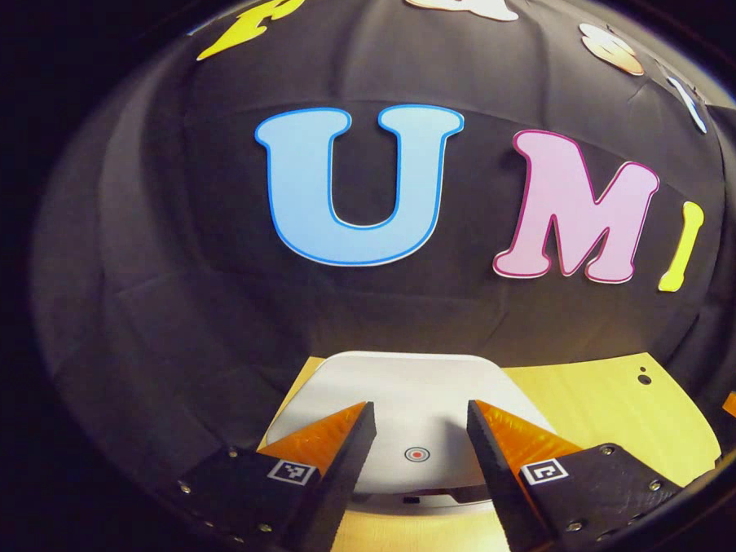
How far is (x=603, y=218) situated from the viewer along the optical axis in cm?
33.0

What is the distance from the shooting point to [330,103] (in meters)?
0.339

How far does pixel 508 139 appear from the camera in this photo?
0.325 metres

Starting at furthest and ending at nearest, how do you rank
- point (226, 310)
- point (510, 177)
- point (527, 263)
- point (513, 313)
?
1. point (226, 310)
2. point (513, 313)
3. point (527, 263)
4. point (510, 177)

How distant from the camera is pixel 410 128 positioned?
346 millimetres

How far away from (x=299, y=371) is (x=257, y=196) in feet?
1.655

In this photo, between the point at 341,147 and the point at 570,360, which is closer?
the point at 341,147

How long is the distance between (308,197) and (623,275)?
0.667 m

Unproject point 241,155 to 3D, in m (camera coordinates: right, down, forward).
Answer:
(-0.243, -0.247, 0.392)

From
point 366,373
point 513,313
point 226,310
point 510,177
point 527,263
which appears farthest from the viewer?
point 226,310

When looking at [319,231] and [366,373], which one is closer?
[366,373]

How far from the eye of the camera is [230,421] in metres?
0.609

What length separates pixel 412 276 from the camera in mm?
465

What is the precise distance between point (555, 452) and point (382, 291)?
0.434 metres

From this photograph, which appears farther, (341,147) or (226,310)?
(226,310)

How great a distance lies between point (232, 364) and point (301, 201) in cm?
55.2

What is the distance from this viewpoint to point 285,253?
18.71 inches

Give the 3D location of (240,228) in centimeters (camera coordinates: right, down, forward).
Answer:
(-25.5, -10.5, 46.4)

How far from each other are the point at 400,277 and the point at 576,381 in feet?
1.945

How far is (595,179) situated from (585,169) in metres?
0.031

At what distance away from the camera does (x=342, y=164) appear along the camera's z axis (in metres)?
0.386

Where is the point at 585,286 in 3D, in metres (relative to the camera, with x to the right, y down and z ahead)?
(0.451, 0.020, 0.407)

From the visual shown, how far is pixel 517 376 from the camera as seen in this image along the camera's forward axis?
1.834 feet
